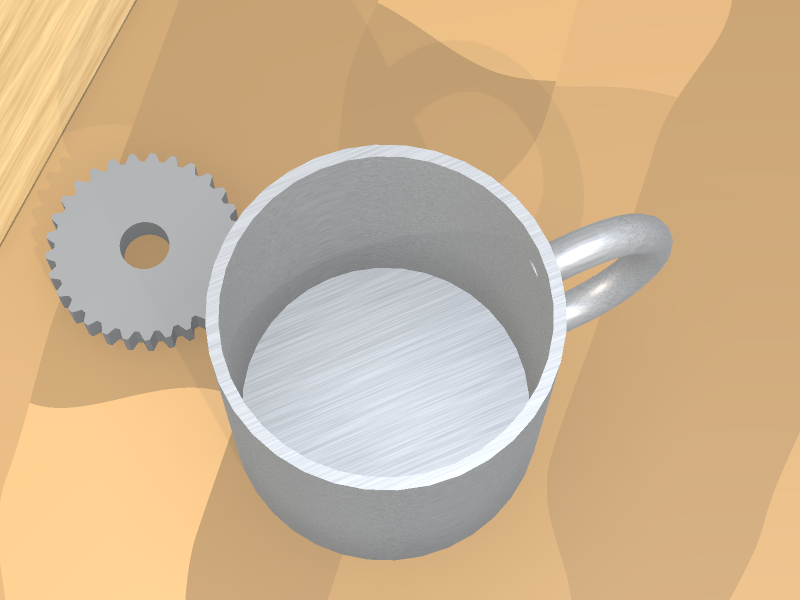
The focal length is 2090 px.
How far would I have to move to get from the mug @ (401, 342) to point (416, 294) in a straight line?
0.014 m
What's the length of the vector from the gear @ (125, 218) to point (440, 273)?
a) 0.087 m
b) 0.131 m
a
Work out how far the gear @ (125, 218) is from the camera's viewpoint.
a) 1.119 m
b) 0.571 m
b
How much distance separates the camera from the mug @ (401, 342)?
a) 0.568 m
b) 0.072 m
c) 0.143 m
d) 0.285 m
a
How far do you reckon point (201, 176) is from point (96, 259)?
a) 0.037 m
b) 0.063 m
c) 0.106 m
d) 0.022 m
a
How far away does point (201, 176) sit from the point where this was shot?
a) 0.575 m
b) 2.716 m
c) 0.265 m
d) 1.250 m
a
